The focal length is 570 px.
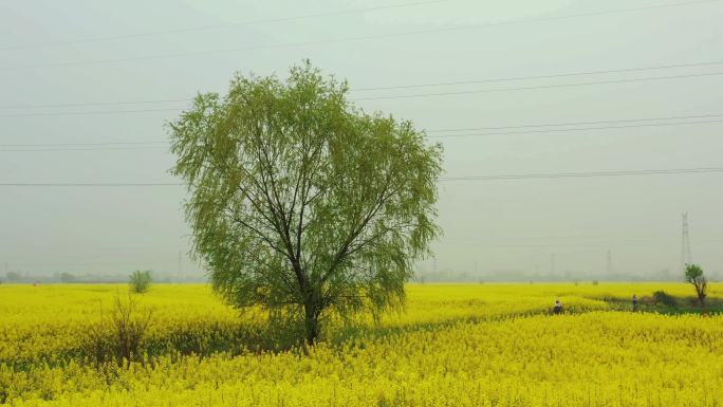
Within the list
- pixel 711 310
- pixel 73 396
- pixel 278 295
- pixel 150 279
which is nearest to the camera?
pixel 73 396

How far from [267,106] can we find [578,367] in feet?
47.5

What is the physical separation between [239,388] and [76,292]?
46899mm

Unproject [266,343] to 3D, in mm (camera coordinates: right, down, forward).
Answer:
(-3937, 5806, 23750)

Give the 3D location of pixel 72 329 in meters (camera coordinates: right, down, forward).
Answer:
(-13.33, 5.80, 26.31)

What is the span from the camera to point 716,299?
2341 inches

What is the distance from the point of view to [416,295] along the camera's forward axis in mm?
54469

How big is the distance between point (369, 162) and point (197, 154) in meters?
6.78

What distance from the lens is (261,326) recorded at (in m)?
28.3

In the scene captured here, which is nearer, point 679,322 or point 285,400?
point 285,400

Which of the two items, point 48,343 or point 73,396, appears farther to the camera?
point 48,343

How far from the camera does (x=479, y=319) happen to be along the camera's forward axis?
112 feet

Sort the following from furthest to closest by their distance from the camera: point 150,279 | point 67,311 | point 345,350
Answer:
point 150,279, point 67,311, point 345,350

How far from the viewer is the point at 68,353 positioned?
74.7ft

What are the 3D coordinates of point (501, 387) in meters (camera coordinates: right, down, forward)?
(2.80, 3.67, 11.39)

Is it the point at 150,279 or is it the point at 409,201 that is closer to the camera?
the point at 409,201

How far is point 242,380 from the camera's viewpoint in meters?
13.9

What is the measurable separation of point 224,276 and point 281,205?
136 inches

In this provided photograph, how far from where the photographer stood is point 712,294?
65.9 meters

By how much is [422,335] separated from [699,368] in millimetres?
9924

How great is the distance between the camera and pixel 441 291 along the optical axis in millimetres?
66125

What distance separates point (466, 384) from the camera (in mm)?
12016

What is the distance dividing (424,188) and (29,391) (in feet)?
48.2
